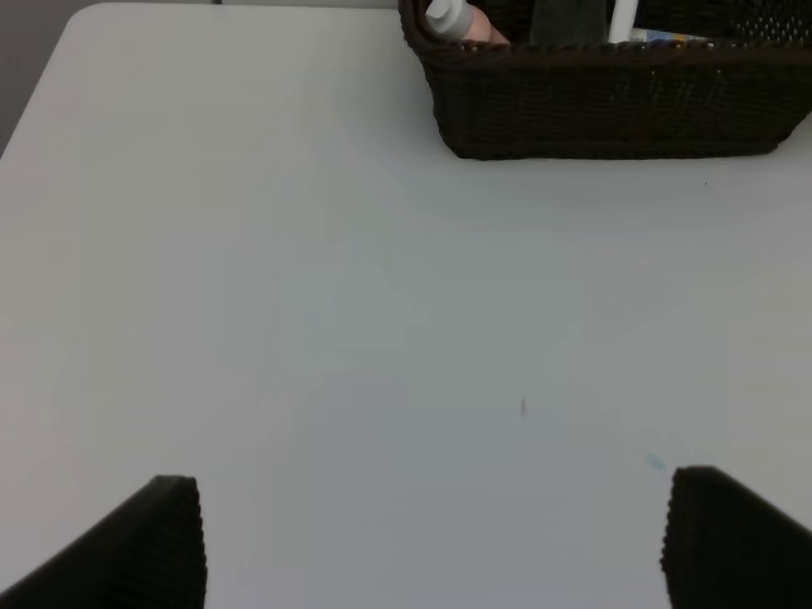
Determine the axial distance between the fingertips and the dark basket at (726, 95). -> 35.9 centimetres from the fingertips.
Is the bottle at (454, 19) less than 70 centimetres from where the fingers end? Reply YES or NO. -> YES.
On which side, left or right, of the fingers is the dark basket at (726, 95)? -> Going by the photo, right.
